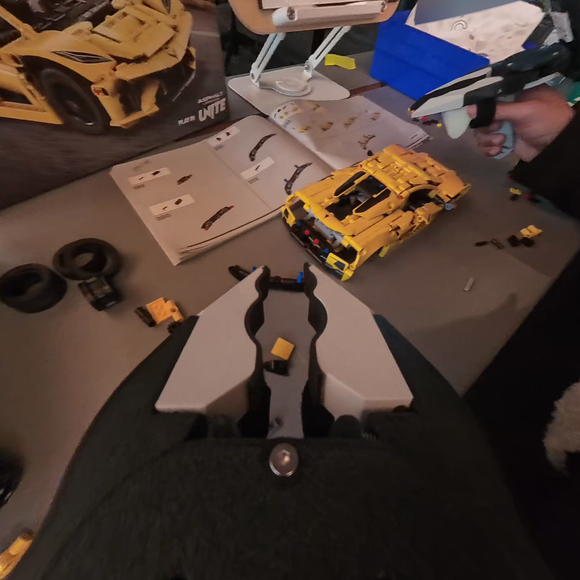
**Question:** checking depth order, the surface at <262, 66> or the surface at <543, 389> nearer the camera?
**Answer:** surface at <543, 389>

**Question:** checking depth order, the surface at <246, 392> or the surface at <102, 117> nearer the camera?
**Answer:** surface at <246, 392>

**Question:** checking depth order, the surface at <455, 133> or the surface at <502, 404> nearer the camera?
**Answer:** surface at <502, 404>

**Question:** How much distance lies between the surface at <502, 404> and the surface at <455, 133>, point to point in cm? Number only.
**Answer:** 36.2

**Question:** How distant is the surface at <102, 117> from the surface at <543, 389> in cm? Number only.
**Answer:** 55.3

